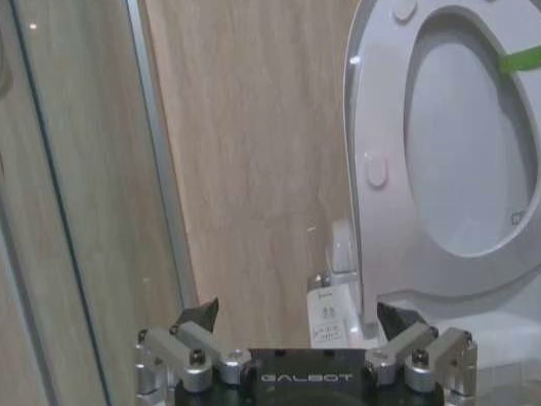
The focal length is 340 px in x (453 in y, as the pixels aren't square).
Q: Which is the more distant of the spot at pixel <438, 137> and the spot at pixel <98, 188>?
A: spot at pixel <98, 188>
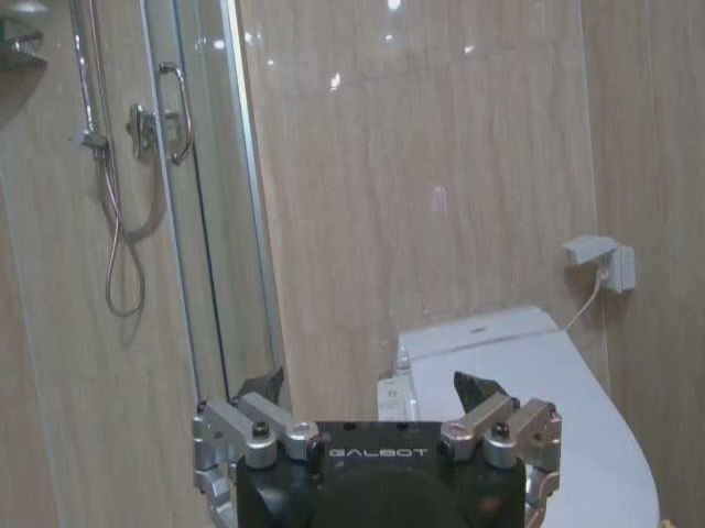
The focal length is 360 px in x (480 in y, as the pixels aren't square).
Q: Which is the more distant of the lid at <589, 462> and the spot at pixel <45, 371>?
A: spot at pixel <45, 371>
